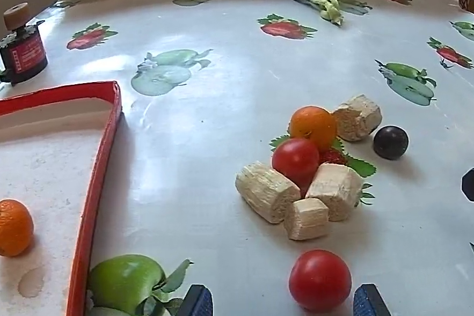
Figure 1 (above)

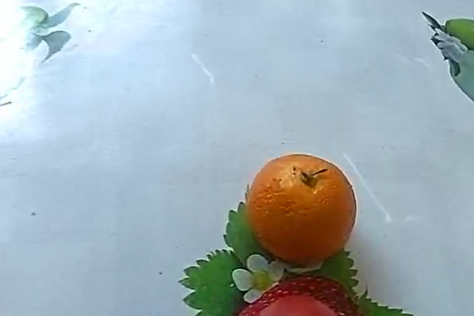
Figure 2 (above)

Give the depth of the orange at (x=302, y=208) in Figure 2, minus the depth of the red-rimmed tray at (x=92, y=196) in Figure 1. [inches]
-1.2 in.
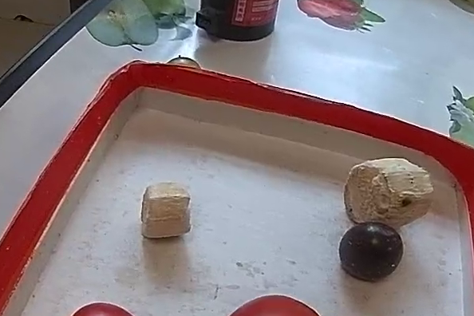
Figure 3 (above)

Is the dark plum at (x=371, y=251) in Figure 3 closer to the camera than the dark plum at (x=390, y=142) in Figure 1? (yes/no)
Yes.
